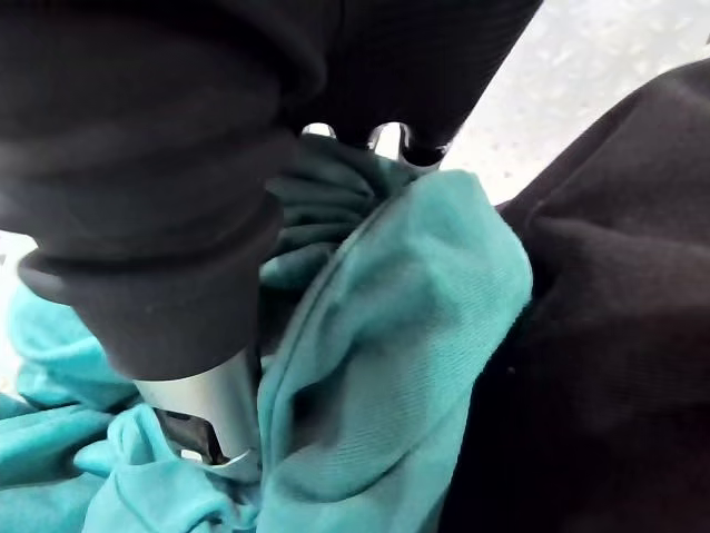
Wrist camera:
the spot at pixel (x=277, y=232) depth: 7 cm.
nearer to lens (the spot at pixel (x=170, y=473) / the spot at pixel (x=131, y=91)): The spot at pixel (x=131, y=91).
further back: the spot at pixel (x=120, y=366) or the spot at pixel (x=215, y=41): The spot at pixel (x=120, y=366).
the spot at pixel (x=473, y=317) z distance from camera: 7 cm.
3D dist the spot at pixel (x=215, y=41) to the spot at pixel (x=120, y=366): 6 cm.
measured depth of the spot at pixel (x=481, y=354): 7 cm.
